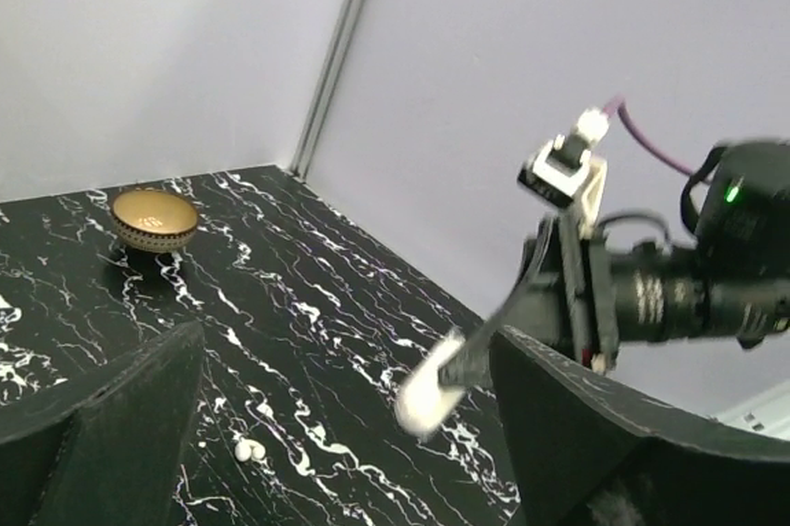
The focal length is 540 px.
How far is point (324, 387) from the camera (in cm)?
62.5
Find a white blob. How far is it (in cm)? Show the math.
Position in the image: (425, 404)
Opposite edges: (417, 368), (457, 403)
Size in the image = sqrt((457 - 417)^2 + (403 - 368)^2) = 53 px
Real size ≈ 3.3 cm
Distance from the camera = focal length * real size / size in the image = 540 * 3.3 / 53 = 33.6 cm
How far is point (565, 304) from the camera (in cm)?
31.8
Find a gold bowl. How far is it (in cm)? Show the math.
Position in the image: (155, 220)
Opposite edges: (114, 221), (197, 221)
Size in the image = 197 - 114 = 83 px
Real size ≈ 10.2 cm
Distance from the camera = focal length * real size / size in the image = 540 * 10.2 / 83 = 66.4 cm
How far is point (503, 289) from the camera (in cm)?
90.7
